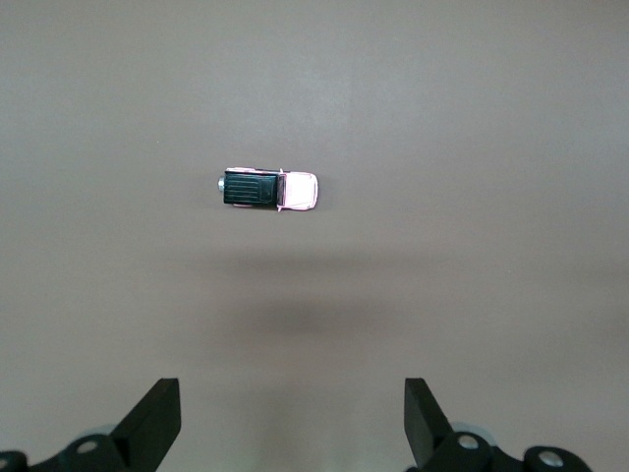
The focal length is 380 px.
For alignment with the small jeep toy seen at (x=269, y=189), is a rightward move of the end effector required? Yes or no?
No
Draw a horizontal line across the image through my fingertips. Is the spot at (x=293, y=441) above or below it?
Below
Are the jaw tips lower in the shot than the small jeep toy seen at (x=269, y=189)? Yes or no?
Yes
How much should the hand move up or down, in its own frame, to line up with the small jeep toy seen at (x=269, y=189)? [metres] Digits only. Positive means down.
-0.099
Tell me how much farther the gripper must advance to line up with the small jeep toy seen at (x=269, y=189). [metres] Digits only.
0.345
